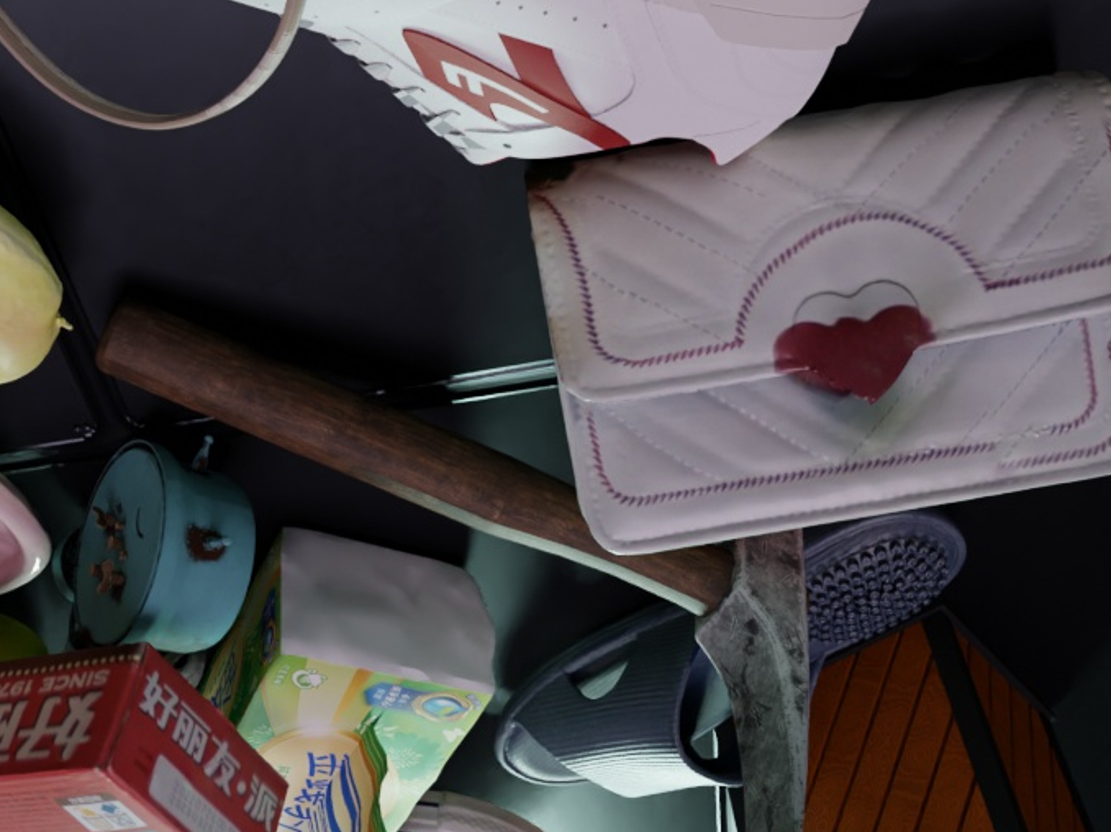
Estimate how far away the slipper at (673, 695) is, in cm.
72.7
